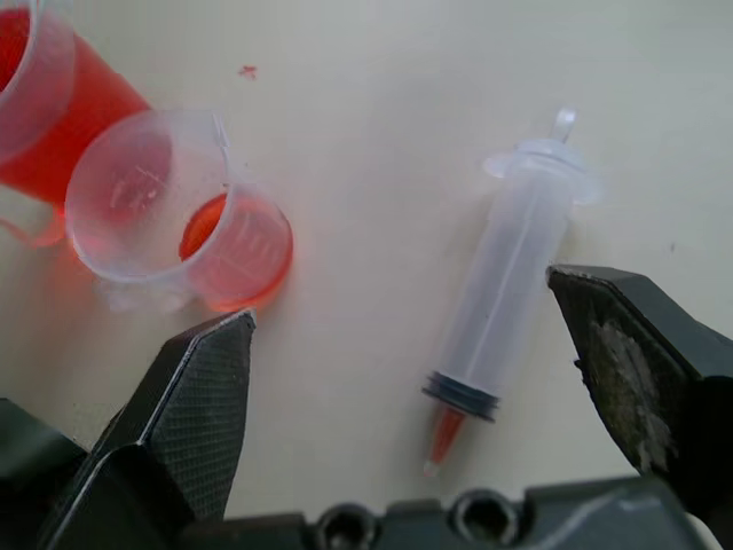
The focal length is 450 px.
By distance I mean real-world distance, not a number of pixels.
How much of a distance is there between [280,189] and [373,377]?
0.120 meters

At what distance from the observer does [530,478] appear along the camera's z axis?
200 millimetres

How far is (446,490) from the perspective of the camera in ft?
0.678

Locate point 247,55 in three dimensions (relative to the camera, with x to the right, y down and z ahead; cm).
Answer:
(-7.1, -14.0, 28.6)

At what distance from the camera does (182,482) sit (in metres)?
0.065

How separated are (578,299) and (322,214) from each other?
0.184 metres

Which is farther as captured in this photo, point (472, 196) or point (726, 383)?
point (472, 196)

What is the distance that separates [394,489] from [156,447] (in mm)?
175

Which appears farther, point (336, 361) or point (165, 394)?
point (336, 361)

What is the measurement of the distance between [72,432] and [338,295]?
168mm

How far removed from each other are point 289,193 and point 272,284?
56 millimetres

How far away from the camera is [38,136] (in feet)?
0.710

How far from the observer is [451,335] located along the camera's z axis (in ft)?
0.711

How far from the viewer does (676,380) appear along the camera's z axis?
6.1cm

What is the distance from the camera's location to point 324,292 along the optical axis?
0.801 ft

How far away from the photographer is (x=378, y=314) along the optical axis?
23.5 cm

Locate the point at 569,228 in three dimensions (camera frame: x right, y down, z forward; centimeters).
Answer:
(10.5, -2.3, 22.4)

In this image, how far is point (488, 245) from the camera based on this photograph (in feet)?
0.729

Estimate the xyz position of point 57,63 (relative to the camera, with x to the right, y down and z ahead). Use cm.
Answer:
(-13.8, -9.7, 20.4)

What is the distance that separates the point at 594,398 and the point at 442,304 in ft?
0.473

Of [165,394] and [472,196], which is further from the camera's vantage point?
[472,196]
